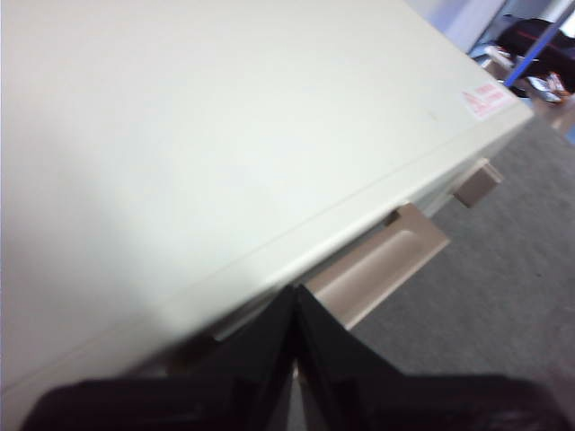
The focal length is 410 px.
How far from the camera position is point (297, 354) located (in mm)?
116

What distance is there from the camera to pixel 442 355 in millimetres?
392

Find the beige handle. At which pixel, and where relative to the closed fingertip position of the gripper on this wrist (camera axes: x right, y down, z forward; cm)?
(381, 262), offset (3.5, -1.1, 4.4)

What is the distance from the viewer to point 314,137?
0.579 ft

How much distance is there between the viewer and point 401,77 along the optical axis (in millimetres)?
226

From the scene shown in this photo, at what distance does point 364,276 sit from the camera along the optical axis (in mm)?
162

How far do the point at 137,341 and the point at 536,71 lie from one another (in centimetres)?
199.5

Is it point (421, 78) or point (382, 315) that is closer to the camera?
point (421, 78)

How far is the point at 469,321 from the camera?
426 millimetres

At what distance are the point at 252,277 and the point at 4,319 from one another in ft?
0.224

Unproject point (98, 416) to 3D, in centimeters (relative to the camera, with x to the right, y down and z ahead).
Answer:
(-2.5, 2.6, 5.2)

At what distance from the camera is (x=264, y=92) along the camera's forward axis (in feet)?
0.604

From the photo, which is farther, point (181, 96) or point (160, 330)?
point (181, 96)

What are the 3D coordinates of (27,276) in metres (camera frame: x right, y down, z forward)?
(-0.076, 0.017, 0.116)

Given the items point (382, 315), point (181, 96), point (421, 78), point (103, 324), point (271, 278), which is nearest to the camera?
point (103, 324)

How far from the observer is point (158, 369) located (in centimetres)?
12.4

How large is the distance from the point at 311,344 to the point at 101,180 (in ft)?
0.301

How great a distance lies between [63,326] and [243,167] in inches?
3.12
